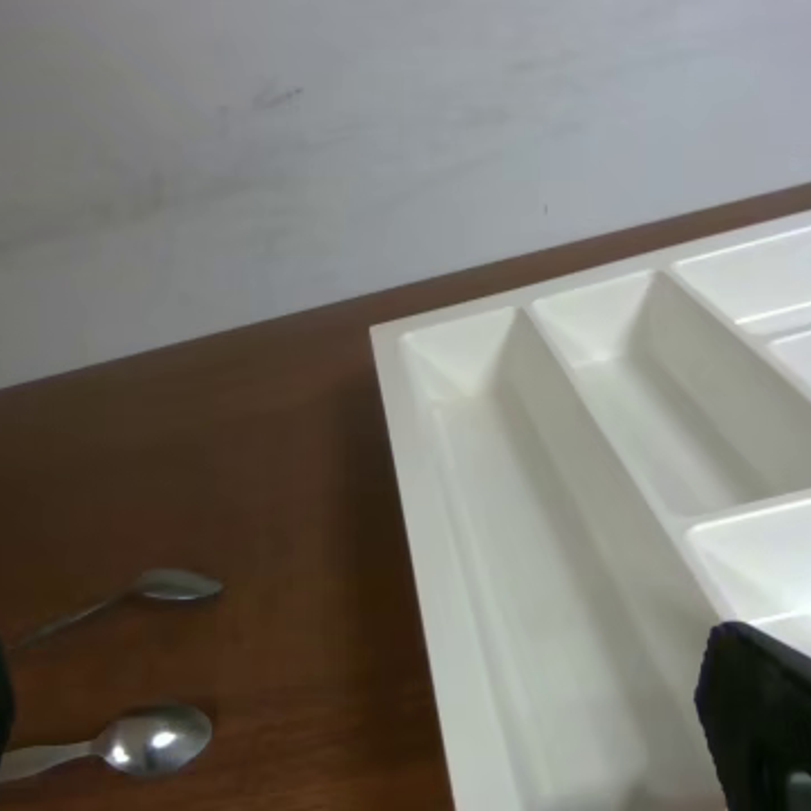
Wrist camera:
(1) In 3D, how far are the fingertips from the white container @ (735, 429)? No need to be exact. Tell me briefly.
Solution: Distance from the fingertips to the white container @ (735, 429): 32 centimetres.
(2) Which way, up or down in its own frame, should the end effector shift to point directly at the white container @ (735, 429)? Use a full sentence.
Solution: For pointing at the white container @ (735, 429), the required vertical shift in the tool frame is down.
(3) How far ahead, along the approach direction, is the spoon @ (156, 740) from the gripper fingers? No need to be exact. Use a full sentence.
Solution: Only counting the approach direction, the spoon @ (156, 740) is forward of the fingertip plane by 12 centimetres.
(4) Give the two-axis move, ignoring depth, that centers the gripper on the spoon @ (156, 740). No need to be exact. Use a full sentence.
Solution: You point straight at the spoon @ (156, 740) after moving 8 centimetres left and 17 centimetres down.
